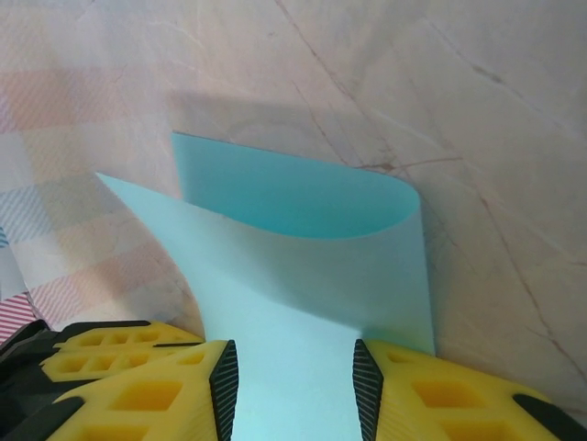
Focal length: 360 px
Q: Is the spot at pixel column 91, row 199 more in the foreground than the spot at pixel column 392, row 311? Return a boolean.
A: False
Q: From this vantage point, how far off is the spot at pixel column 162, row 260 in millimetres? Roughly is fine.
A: 165 millimetres.
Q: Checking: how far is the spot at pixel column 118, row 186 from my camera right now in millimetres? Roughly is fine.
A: 171 millimetres.
